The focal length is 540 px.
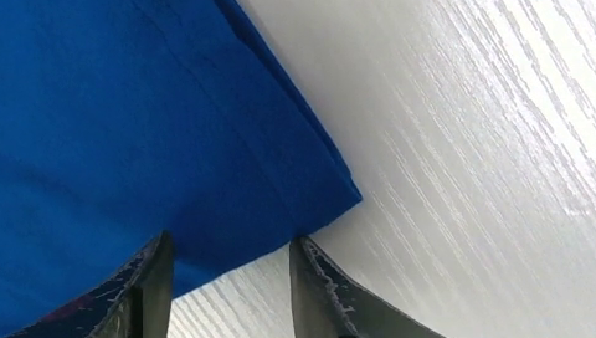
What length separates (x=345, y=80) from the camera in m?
0.138

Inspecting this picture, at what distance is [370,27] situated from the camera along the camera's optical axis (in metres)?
0.133

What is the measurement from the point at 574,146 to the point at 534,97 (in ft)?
0.049

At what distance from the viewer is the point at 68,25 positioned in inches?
5.70

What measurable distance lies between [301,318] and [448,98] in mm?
64

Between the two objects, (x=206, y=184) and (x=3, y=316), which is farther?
(x=3, y=316)

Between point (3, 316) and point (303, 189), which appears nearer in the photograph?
point (303, 189)

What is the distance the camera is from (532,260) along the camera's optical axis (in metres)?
0.142

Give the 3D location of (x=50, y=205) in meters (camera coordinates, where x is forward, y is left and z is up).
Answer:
(0.160, 0.077, -0.011)

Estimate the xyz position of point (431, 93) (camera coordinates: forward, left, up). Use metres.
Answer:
(0.135, -0.032, 0.018)

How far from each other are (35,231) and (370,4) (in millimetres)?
121

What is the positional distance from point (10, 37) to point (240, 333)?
0.363 feet

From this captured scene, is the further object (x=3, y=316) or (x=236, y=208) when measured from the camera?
(x=3, y=316)

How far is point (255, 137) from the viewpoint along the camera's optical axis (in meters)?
0.144

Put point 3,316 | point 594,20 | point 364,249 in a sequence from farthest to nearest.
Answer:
point 3,316
point 364,249
point 594,20

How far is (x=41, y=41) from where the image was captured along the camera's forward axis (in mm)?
147

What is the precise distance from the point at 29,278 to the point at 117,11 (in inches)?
3.62

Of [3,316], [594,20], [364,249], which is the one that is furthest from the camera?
[3,316]

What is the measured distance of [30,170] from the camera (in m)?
0.158

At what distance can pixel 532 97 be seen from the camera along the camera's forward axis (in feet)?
0.433

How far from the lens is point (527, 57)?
0.130 metres

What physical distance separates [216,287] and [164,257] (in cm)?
3.7

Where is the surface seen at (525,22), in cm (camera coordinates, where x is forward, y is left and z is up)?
(12.8, -5.2, 3.3)
